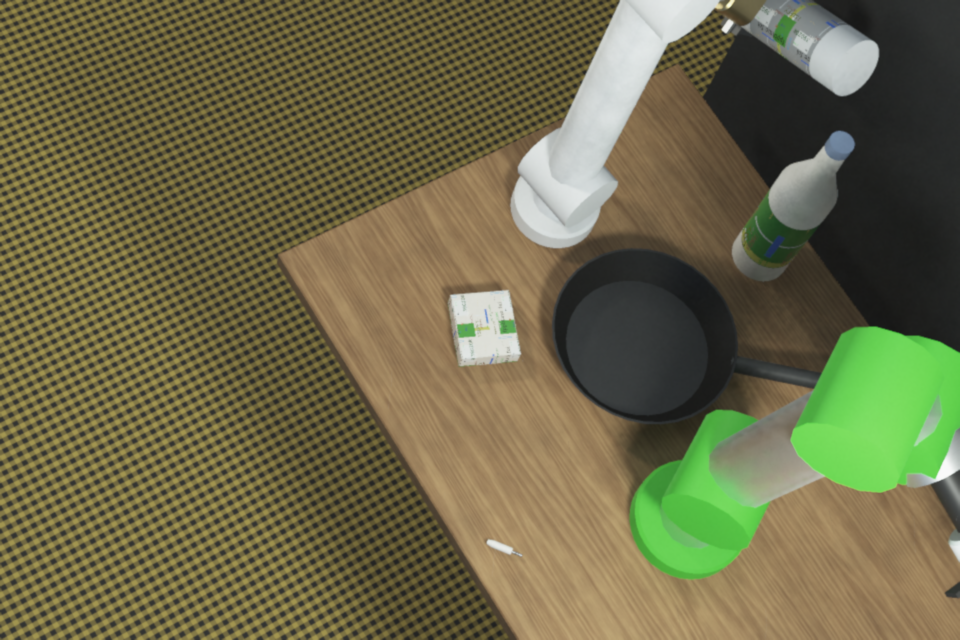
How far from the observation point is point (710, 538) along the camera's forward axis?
1857 mm

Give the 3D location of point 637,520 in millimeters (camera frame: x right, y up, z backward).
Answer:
(189, -240, -1964)

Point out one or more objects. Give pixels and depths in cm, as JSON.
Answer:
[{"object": "pan", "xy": [652, 338], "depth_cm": 209.8}, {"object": "bottle", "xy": [791, 212], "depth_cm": 200.1}]

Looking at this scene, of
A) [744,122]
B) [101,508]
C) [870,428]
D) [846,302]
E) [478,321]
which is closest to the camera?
[870,428]

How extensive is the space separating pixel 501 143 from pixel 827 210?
125.0 centimetres

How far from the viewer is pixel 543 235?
2.103 meters

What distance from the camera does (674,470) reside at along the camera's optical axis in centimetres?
199.6

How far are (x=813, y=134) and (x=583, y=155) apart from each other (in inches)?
18.91

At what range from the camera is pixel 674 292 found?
2127mm

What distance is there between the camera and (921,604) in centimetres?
201.7

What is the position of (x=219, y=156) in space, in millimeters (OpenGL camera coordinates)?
(-486, 305, -3058)

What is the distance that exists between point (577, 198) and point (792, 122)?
46.3cm

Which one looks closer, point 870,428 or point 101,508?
point 870,428

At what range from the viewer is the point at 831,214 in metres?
2.346

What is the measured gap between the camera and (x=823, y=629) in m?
1.982

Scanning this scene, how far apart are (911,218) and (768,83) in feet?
0.981

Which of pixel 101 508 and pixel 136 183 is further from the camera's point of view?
pixel 136 183

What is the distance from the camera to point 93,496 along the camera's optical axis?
2759mm
